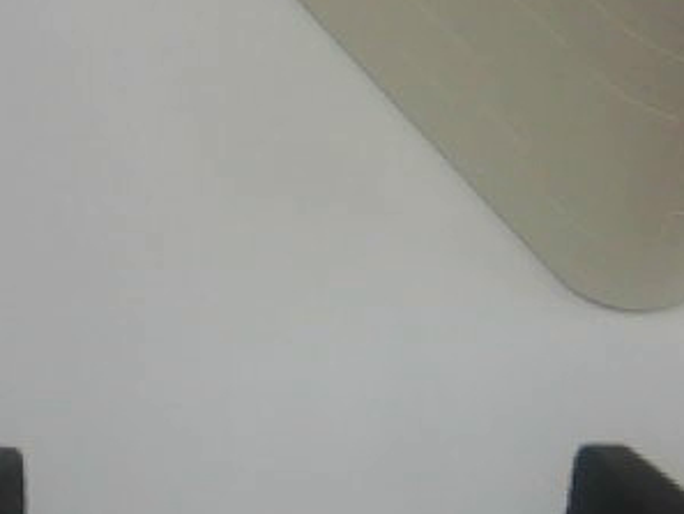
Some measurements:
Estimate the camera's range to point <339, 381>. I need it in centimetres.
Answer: approx. 40.7 cm
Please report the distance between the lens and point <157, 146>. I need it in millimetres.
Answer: approx. 477 mm
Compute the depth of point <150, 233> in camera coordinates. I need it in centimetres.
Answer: approx. 44.7 cm
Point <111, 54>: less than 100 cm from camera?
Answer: yes
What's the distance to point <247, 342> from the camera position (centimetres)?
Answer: approx. 41.6 cm
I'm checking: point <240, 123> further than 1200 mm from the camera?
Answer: no
